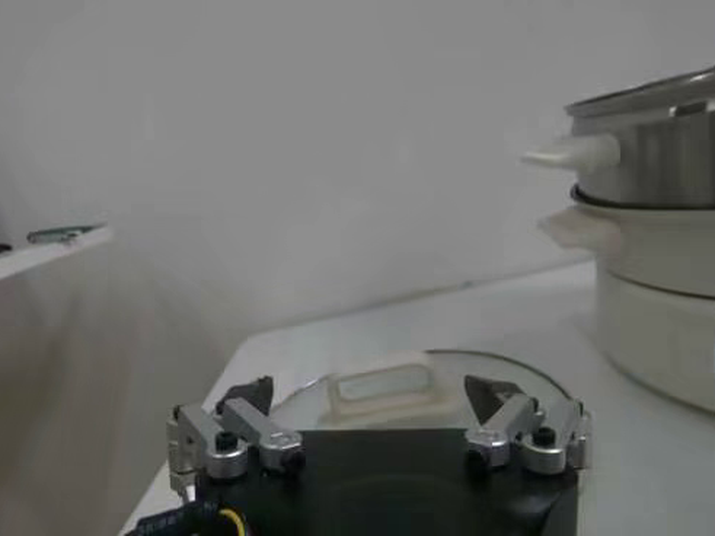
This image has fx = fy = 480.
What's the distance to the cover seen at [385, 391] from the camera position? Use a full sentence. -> In this image, the depth of the cover seen at [385, 391] is roughly 40.2 cm.
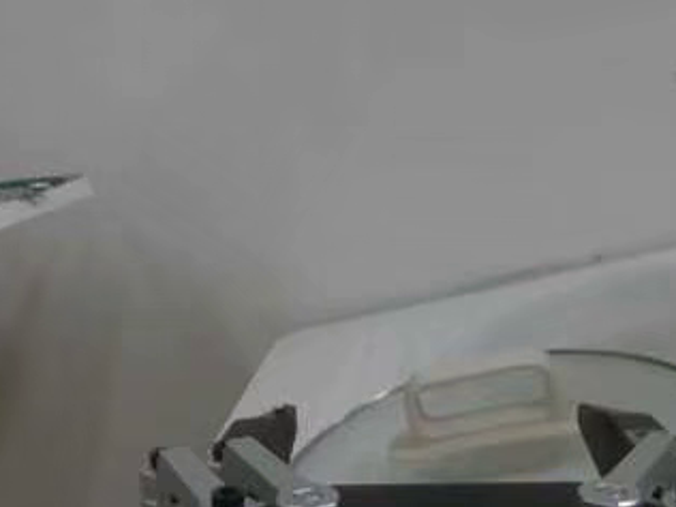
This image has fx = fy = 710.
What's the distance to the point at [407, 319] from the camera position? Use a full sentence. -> In this image, the depth of the point at [407, 319] is roughly 69.1 cm.
